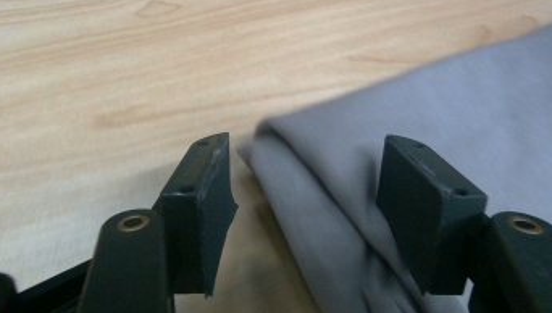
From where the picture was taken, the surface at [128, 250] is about 6.1cm away.
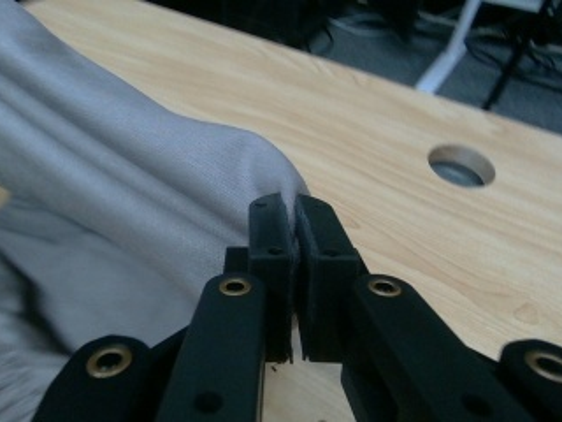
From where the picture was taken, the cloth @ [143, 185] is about 10.1cm away.
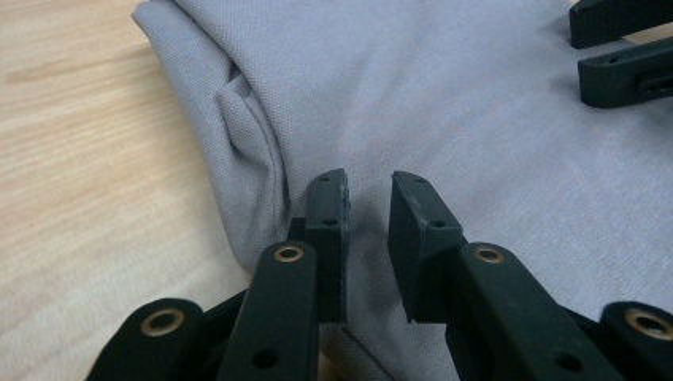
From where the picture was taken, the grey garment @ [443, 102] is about 13.6cm away.
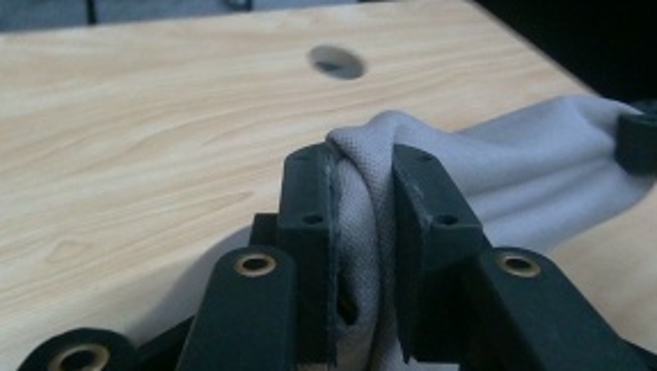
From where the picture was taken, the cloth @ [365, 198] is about 9.7cm away.
